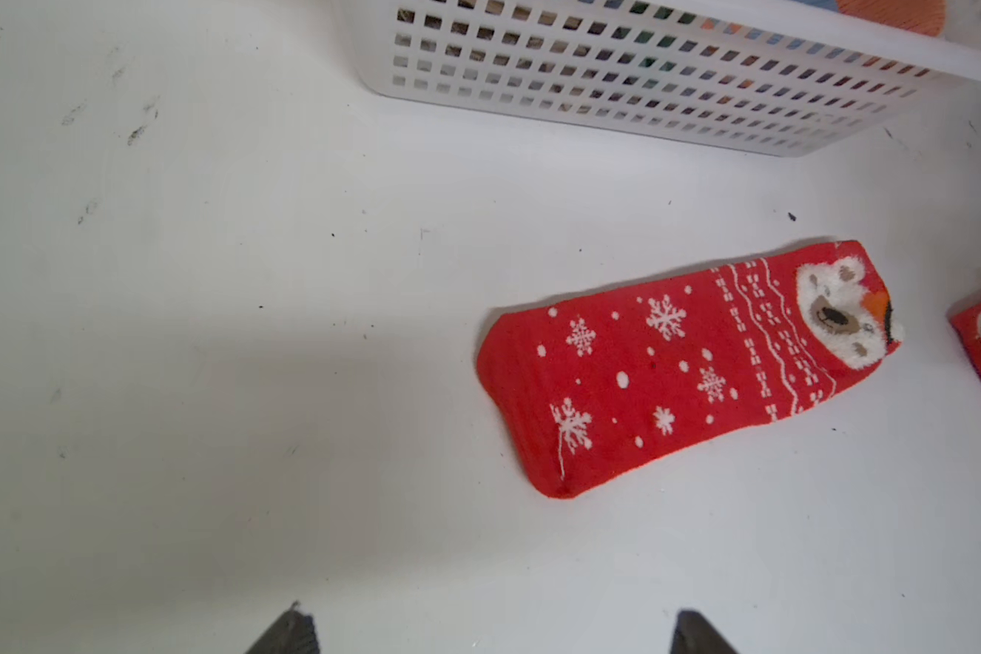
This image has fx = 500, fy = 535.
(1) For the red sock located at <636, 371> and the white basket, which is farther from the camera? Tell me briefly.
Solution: I'd go with the red sock.
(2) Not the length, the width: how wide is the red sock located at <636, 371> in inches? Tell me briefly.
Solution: About 3.0 inches.
